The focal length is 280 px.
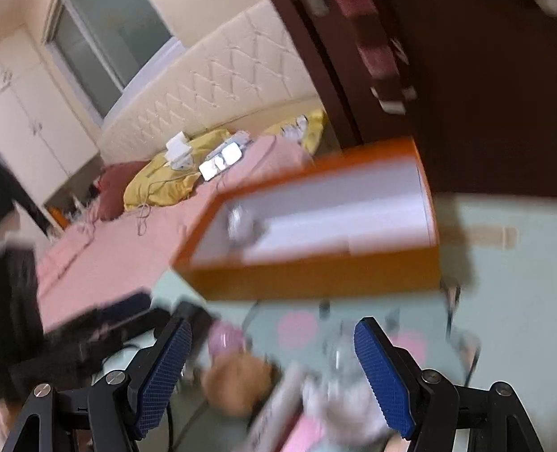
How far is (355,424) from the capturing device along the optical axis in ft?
0.37

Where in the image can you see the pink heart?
[224,338]

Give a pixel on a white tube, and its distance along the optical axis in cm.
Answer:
[274,416], 13.8 cm

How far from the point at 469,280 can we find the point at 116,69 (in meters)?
1.57

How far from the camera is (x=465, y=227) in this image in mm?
183

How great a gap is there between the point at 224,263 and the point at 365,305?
4.44 inches

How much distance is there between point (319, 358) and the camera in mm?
168

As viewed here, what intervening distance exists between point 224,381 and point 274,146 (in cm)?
59.5

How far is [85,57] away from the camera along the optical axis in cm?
107.8

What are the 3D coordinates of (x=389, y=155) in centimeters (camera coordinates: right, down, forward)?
(10.4, -6.8, 23.9)

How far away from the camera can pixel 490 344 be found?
0.388 ft

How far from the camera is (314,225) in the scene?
0.886 feet

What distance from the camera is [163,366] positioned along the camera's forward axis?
0.08 metres

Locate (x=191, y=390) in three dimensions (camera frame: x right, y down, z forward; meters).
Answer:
(-0.071, 0.134, 0.188)

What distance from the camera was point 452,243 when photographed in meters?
0.18

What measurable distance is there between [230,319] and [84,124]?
2.13 meters

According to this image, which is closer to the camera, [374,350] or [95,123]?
[374,350]

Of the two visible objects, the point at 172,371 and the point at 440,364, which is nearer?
the point at 172,371

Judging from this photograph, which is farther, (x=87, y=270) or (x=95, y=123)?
(x=95, y=123)

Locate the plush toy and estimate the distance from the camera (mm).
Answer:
[237, 387], 154 mm
